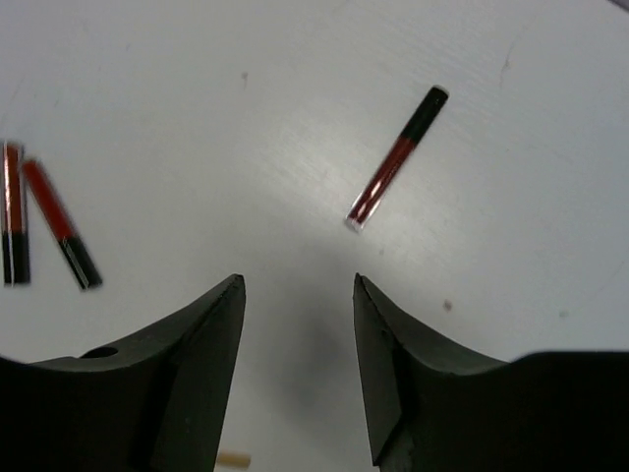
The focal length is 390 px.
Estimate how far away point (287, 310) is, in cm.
26.3
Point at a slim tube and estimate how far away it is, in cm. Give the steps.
Location: (428, 108)
Opposite edges: (351, 227), (442, 89)
Apparent size = √((442 − 351)² + (227 − 89)²) = 165 px
True size ≈ 10.5 cm
Depth = focal length × true size ÷ apparent size = 390 × 10.5 ÷ 165 = 24.8 cm
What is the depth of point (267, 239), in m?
0.263
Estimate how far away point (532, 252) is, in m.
0.247
